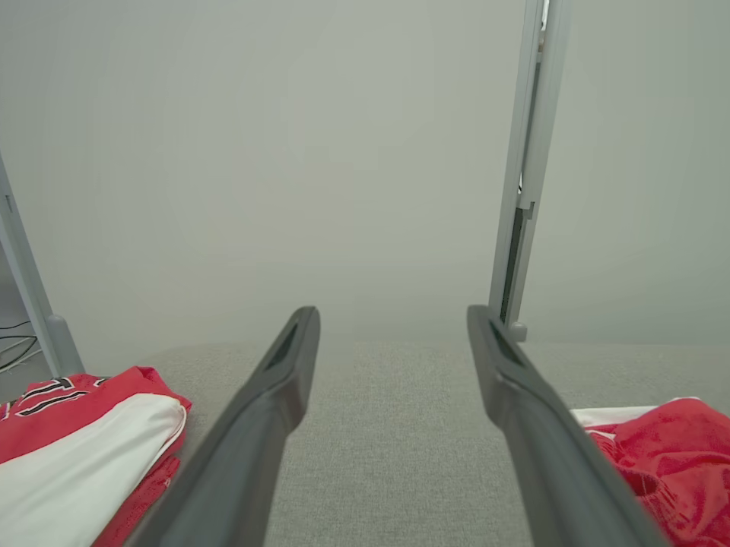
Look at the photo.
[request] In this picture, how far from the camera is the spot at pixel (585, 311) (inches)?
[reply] It's about 30.1 inches away.
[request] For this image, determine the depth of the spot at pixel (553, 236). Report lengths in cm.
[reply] 71.7 centimetres from the camera.
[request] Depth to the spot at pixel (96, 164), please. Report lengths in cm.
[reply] It's 74.5 centimetres away.
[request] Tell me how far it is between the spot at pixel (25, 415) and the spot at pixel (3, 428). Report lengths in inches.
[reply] Roughly 0.6 inches.
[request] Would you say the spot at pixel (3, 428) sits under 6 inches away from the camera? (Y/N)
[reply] N
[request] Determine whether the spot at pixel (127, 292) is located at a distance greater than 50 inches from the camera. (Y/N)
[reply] N
